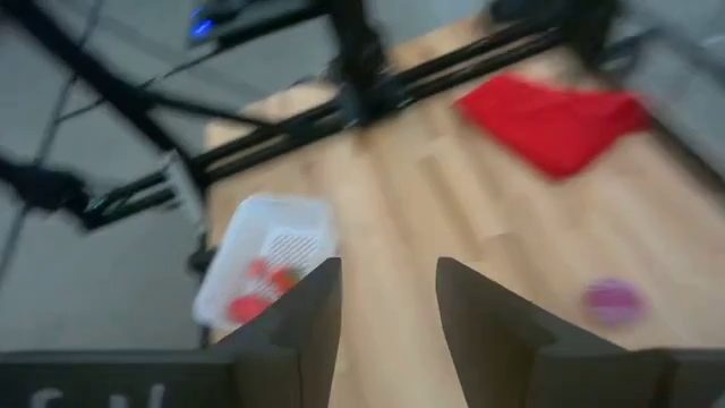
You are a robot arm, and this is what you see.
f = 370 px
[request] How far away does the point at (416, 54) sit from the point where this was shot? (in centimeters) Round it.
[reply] 76
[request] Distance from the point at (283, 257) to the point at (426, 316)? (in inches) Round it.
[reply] 10
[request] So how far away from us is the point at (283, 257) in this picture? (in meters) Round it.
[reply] 0.59
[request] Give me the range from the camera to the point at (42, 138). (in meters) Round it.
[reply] 2.71
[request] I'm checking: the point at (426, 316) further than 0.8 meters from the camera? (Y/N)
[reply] N
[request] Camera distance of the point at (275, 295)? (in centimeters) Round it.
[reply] 56
